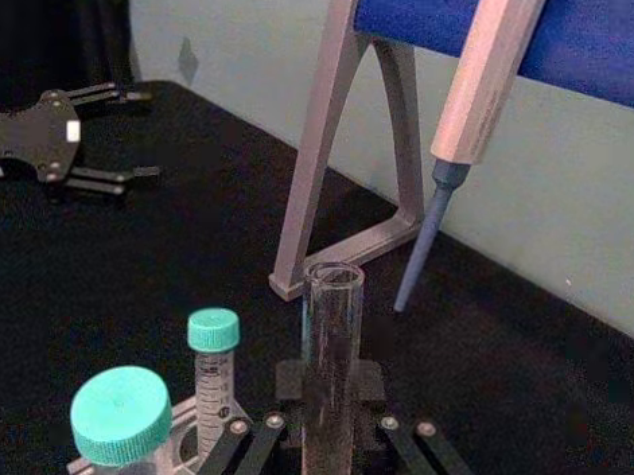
Looking at this photo, what's the depth of the test tube near [333, 345]?

roughly 141 mm

farther from camera: pixel [117, 245] or pixel [404, 31]?

pixel [117, 245]

Compare the depth of pixel [212, 226] and pixel [619, 374]. Which is farther?

pixel [212, 226]

what depth is pixel [481, 143] at

roughly 259 mm

Please report the distance between the lens and pixel [485, 341].

roughly 391 mm

Work out how far pixel [617, 137] is from the camera's viewpoint.

roughly 356 mm

